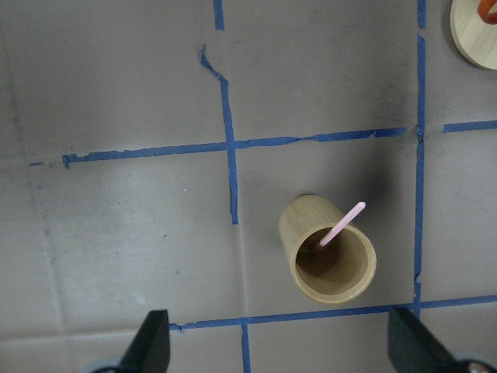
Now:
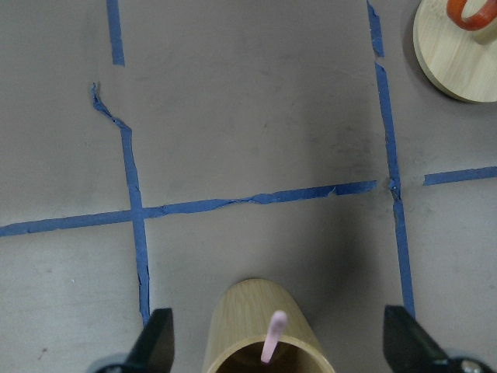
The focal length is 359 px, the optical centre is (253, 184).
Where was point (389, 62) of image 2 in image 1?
[429, 33]
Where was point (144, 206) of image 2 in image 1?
[235, 139]
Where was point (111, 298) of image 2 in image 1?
[211, 203]
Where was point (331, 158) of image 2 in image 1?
[375, 109]
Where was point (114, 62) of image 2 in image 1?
[216, 28]
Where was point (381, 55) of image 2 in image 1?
[423, 27]
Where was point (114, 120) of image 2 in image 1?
[216, 74]
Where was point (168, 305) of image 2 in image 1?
[250, 209]
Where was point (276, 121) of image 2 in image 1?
[336, 79]
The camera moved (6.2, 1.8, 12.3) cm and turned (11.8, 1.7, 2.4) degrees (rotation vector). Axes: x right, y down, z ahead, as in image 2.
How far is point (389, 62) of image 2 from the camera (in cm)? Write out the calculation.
Same point in image 1: (429, 33)
Lens distortion: small
Without the rotation = (429, 33) rotated by (-11.8, -1.7, -2.4) degrees = (401, 109)
Disparity in y = 109 - 62 = 47 px
Pixels from centre = 109 - 184 = -75 px
Depth = (focal length * move down - pixels from centre * move ahead) / disparity = (359 * 1.8 - (-75) * 12.3) / 47 = (646.2 - (-922.5)) / 47 = 1568.7 / 47 = 33.4 cm
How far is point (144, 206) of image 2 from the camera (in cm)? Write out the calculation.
Same point in image 1: (235, 139)
Lens distortion: small
Without the rotation = (235, 139) rotated by (-11.8, -1.7, -2.4) degrees = (224, 214)
Disparity in x = 224 - 144 = 80 px
Pixels from centre = 224 - 253 = -29 px
Depth = (focal length * move right - pixels from centre * move ahead) / disparity = (359 * 6.2 - (-29) * 12.3) / 80 = (2225.8 - (-356.7)) / 80 = 2582.5 / 80 = 32.3 cm
